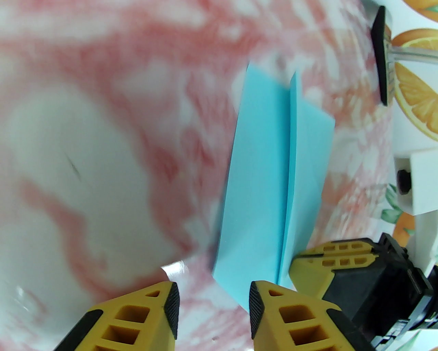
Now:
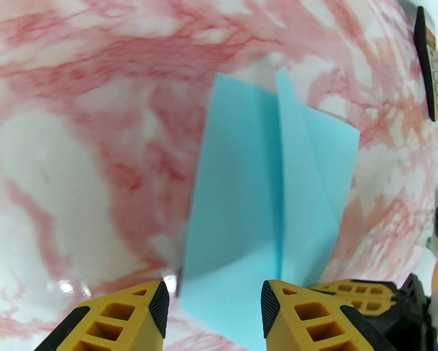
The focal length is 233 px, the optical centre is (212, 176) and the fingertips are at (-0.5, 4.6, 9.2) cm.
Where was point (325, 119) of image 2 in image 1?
[313, 110]
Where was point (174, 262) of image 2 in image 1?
[204, 242]
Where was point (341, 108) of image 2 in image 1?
[318, 99]
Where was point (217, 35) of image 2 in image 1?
[236, 32]
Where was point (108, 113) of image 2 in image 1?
[147, 98]
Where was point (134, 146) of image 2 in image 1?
[172, 132]
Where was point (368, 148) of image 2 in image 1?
[336, 132]
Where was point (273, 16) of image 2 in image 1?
[274, 17]
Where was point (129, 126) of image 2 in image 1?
[167, 112]
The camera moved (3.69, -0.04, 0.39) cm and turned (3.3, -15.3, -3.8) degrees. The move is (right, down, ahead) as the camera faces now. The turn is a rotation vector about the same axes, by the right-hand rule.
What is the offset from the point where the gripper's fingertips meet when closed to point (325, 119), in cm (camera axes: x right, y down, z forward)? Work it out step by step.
In image 1: (313, 110)
Lens distortion: small
Without the rotation = (313, 110) rotated by (-3.3, 15.3, 3.8) degrees = (401, 124)
Disparity in x = 401 - 325 = 76 px
Pixels from centre = 401 - 212 = 189 px
Depth = (focal length · move right - pixels from centre · move ahead) / disparity = (233 · 3.69 - 189 · 0.39) / 76 = (859.77 - 73.71) / 76 = 786.06 / 76 = 10.3 cm
Right of the camera ≈ 5.7 cm
Down from the camera ≈ -2.9 cm
Offset = (right, down, depth) - fingertips = (5.7, -2.9, 10.3) - (-0.5, 4.6, 9.2) = (6.2, -7.5, 1.1) cm
Would the fingertips close on that exact spot? no
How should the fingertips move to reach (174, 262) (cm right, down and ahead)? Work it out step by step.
In image 1: (204, 242)
Lens distortion: small
Without the rotation = (204, 242) rotated by (-3.3, 15.3, 3.8) degrees = (263, 260)
Disparity in x = 263 - 174 = 89 px
Pixels from centre = 263 - 212 = 51 px
Depth = (focal length · move right - pixels from centre · move ahead) / disparity = (233 · 3.69 - 51 · 0.39) / 89 = (859.77 - 19.89) / 89 = 839.88 / 89 = 9.4 cm
Right of the camera ≈ -1.6 cm
Down from the camera ≈ 3.7 cm
Offset = (right, down, depth) - fingertips = (-1.6, 3.7, 9.4) - (-0.5, 4.6, 9.2) = (-1.1, -0.9, 0.2) cm
Would the fingertips close on that exact spot? maybe
